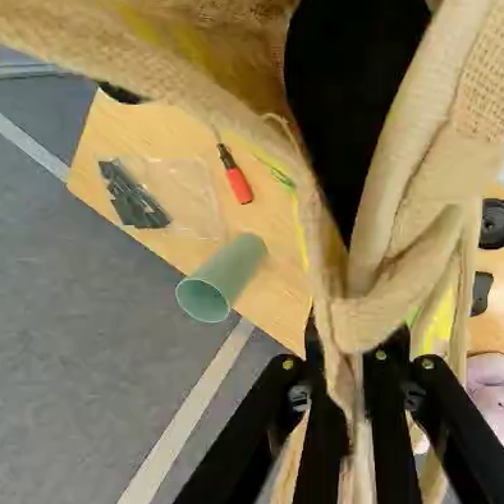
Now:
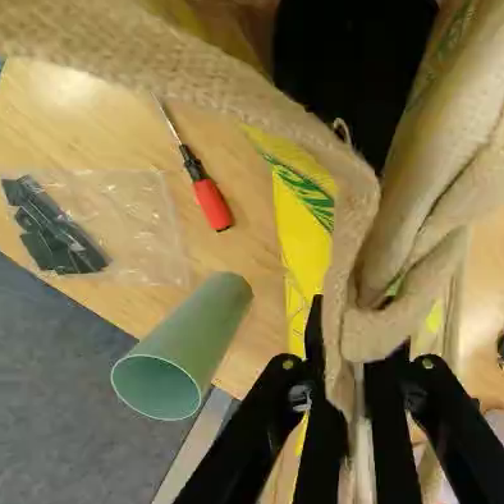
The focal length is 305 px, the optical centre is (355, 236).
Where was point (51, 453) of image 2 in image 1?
[135, 343]
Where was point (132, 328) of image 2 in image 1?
[185, 268]
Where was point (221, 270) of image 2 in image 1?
[246, 231]
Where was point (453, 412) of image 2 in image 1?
on the gripper
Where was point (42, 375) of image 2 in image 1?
[128, 295]
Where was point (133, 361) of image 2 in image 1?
[189, 284]
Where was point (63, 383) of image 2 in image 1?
[141, 301]
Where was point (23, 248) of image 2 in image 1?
[113, 209]
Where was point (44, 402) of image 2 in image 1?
[129, 312]
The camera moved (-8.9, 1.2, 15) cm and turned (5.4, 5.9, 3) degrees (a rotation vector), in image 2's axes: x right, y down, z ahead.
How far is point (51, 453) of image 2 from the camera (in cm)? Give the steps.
Match in image 1: (135, 343)
Lens distortion: too large to triangulate
Depth ≈ 36.4 cm
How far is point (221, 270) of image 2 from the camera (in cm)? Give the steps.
Match in image 1: (246, 231)
Lens distortion: small
Without the rotation = (246, 231) rotated by (-5.4, -5.9, -3) degrees = (209, 267)
Disparity in x = 209 - 221 = -12 px
Pixels from centre = 209 - 355 = -146 px
Depth = (focal length * move right - pixels from centre * move ahead) / disparity = (305 * (-8.9) - (-146) * 15) / (-12) = (-2714.5 - (-2190)) / (-12) = -524.5 / (-12) = 43.7 cm
